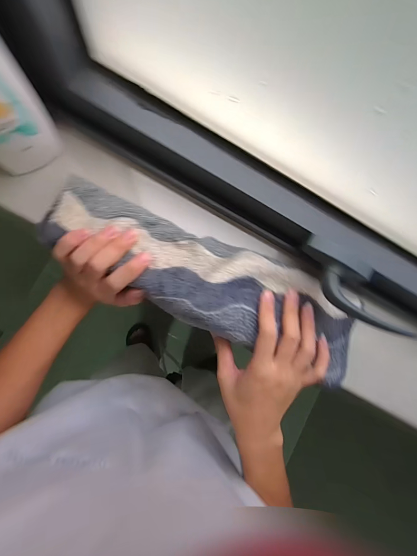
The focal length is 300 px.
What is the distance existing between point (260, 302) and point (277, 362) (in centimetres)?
6.8

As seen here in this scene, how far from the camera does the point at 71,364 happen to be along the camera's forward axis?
140.4 cm

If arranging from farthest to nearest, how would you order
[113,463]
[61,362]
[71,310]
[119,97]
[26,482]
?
1. [61,362]
2. [71,310]
3. [119,97]
4. [113,463]
5. [26,482]

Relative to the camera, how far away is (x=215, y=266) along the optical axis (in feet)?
1.057

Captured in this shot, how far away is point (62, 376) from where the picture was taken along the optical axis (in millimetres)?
1373

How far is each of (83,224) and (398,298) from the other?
0.358 m

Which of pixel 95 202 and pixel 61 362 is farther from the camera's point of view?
pixel 61 362

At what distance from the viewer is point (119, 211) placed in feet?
1.042

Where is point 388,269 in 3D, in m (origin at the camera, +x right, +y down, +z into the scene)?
(0.191, -0.009, 0.318)

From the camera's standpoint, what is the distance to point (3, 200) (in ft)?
1.026

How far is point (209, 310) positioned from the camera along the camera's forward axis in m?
0.327

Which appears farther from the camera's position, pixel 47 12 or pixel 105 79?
pixel 105 79

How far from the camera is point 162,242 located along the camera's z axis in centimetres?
32.5

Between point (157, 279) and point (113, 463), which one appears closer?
point (113, 463)

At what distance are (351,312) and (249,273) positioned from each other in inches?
4.36

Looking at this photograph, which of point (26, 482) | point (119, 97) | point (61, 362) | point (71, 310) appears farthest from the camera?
point (61, 362)

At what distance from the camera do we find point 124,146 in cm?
33.7

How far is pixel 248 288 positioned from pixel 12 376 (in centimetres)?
29.3

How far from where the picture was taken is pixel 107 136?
33.1 centimetres

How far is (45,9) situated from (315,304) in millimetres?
348

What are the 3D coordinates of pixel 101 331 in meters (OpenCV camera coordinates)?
(-0.514, 0.255, 1.459)

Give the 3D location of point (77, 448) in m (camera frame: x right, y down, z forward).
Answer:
(-0.119, 0.155, 0.275)

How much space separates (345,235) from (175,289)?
18.6cm
